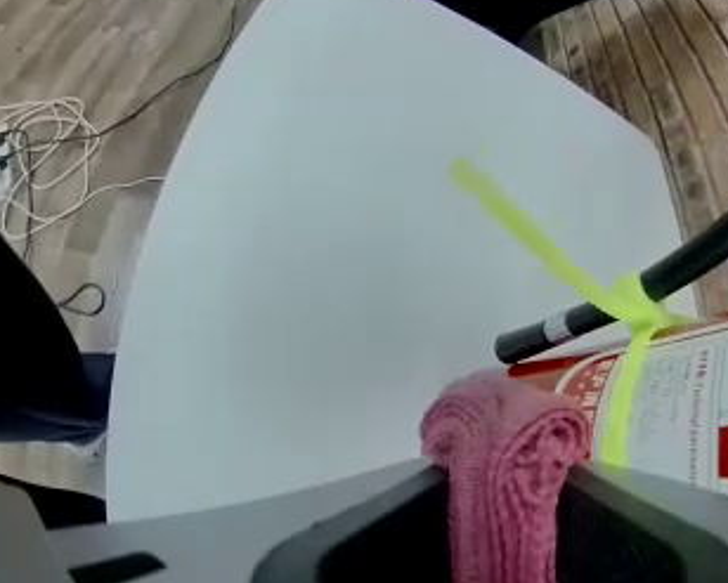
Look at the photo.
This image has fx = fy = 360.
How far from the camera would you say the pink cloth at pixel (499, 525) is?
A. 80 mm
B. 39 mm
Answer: A
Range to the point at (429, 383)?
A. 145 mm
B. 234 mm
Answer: B
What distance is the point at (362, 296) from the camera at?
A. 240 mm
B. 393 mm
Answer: A
